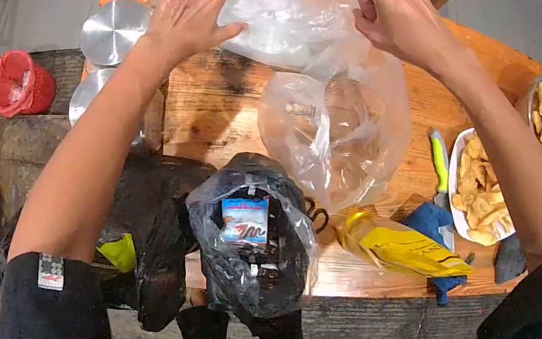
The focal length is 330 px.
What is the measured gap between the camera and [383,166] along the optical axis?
1.134ft

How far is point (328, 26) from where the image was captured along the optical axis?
388mm

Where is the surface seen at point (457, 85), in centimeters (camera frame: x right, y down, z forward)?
(16.0, -7.6, 24.6)

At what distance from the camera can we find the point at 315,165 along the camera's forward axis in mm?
311

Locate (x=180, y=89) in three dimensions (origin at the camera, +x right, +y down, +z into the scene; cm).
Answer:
(-15.4, -14.1, 54.7)

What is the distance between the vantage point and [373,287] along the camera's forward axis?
56.3 centimetres

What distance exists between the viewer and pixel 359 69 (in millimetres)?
388

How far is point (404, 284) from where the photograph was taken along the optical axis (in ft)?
1.882

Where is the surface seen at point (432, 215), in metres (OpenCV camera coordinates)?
(0.308, 0.080, 0.575)

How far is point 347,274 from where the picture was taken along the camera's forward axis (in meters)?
0.553

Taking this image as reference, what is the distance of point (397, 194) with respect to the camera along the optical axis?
57.9 cm

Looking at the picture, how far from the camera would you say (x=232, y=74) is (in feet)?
1.852
